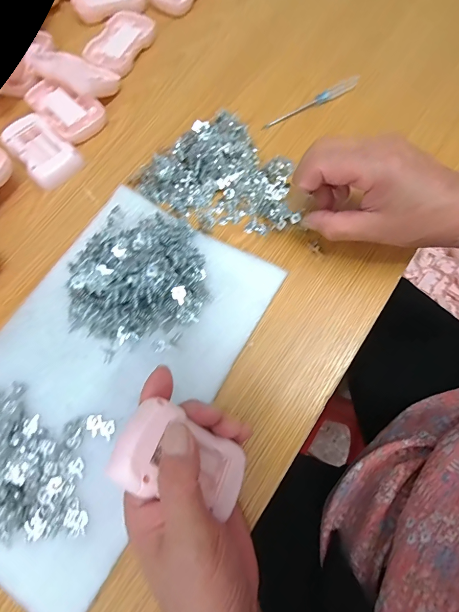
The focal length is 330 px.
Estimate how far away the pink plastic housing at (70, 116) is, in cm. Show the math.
Endpoints: (39, 81), (97, 133)
Real span ≈ 8.5 cm
Apparent span = √((97 - 39)² + (133 - 81)²) = 78 px
Depth = focal length × real span / apparent span = 330 × 8.5 / 78 = 36.0 cm
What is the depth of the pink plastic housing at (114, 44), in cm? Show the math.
Endpoints: (143, 14), (101, 67)
Real span ≈ 8.1 cm
Apparent span = √((143 - 101)² + (67 - 14)²) = 68 px
Depth = focal length × real span / apparent span = 330 × 8.1 / 68 = 39.3 cm
